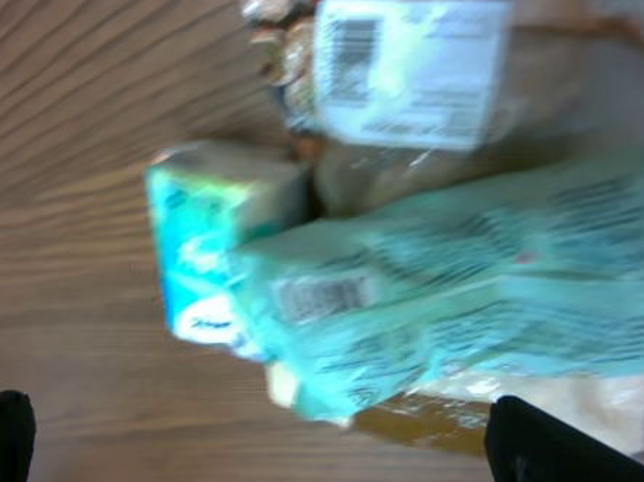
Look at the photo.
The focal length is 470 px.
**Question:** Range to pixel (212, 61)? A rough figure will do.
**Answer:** It's about 18 cm away.

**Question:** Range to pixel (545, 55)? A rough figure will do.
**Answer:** It's about 14 cm away.

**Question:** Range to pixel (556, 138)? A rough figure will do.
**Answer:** It's about 15 cm away.

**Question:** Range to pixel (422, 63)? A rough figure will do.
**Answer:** It's about 14 cm away.

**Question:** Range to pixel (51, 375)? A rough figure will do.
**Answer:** It's about 33 cm away.

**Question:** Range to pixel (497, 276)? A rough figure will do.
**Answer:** It's about 14 cm away.

